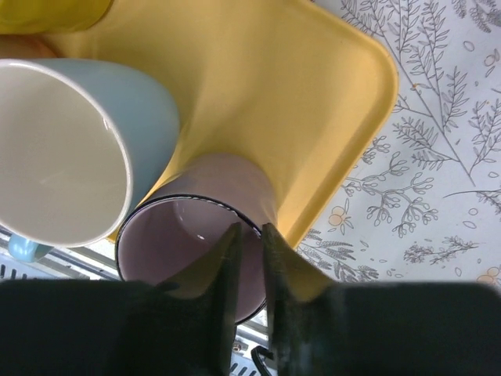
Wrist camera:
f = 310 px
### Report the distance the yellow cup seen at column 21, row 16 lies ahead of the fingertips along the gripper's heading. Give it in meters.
~0.066 m

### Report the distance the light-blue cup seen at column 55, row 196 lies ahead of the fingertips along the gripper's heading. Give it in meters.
~0.015 m

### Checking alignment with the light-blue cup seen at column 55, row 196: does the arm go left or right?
left

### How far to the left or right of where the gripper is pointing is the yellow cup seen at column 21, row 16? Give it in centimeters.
left by 10.4 cm

